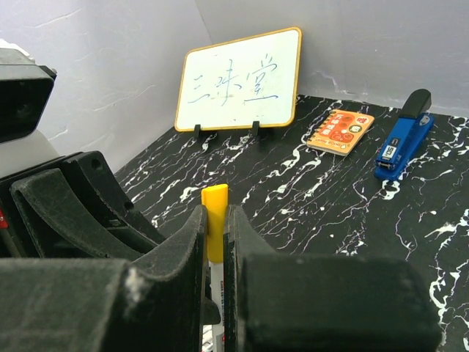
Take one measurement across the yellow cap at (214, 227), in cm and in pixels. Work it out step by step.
Actual size ≈ 4.0 cm
Edges: (214, 185), (214, 262)
Apparent size = 262 - 185 = 77 px
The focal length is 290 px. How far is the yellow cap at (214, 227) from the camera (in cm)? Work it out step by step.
Depth = focal length × actual size / apparent size = 290 × 4.0 / 77 = 15.1 cm
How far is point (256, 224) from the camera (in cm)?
44.3
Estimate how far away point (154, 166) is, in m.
0.671
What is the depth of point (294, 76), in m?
0.565
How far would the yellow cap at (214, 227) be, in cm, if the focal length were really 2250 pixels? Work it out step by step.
Depth = focal length × actual size / apparent size = 2250 × 4.0 / 77 = 116.9 cm
